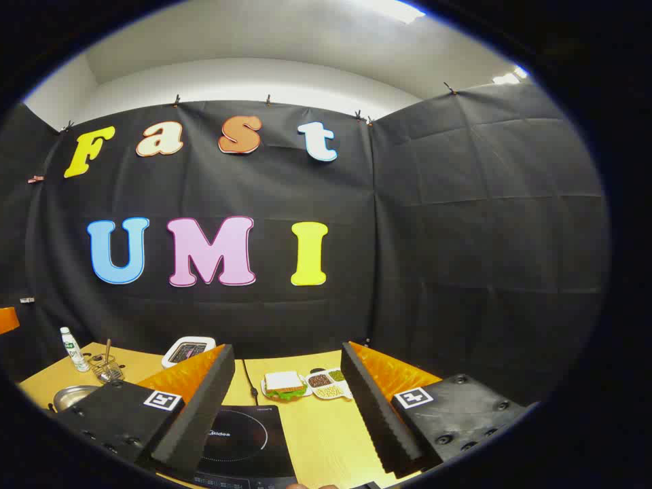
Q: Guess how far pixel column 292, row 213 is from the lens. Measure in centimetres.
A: 102 centimetres
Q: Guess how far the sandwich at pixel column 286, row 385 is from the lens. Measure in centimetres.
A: 49 centimetres
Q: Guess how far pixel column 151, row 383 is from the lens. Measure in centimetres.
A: 6 centimetres
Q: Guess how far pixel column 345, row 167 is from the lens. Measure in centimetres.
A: 120 centimetres
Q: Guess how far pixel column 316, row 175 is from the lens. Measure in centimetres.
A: 110 centimetres
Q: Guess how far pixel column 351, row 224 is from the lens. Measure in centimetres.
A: 117 centimetres
